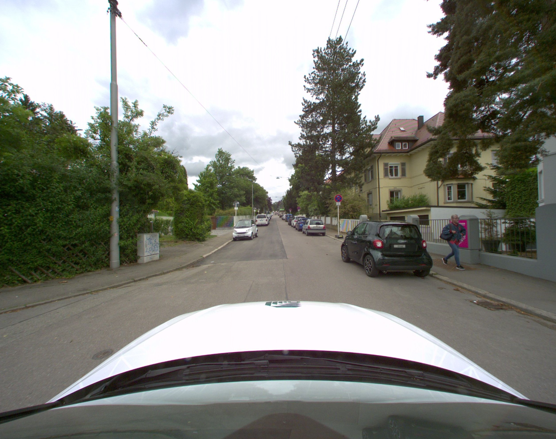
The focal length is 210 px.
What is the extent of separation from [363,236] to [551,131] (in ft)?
13.5

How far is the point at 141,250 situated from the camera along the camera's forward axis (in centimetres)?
816

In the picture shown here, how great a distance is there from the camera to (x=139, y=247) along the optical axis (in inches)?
322

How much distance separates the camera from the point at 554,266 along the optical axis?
4801 mm

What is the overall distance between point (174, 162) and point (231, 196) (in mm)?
33190

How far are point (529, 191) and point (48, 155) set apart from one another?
24376 mm

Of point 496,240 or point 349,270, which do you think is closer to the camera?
point 349,270

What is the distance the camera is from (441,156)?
821 cm

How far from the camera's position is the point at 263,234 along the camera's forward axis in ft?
64.0

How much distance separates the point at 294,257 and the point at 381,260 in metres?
3.60

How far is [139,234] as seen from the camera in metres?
8.16

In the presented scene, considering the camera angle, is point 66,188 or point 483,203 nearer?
point 66,188

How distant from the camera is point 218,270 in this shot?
6798 millimetres

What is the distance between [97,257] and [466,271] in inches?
434

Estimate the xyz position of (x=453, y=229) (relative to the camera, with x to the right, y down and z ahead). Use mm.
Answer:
(5324, 298, 6453)

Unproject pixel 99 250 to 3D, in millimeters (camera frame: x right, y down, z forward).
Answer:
(-5614, 962, 6802)

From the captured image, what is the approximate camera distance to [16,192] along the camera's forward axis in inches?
214

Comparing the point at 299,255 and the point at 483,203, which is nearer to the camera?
the point at 299,255

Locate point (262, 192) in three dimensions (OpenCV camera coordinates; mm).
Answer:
(-3999, -6634, 53964)

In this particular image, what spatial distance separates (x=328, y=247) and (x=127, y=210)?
886 cm

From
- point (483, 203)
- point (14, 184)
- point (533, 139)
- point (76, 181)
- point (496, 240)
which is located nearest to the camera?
point (533, 139)

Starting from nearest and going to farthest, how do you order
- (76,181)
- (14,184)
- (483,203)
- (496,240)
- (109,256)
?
(14,184), (76,181), (109,256), (496,240), (483,203)

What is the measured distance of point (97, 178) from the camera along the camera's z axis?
6690 millimetres
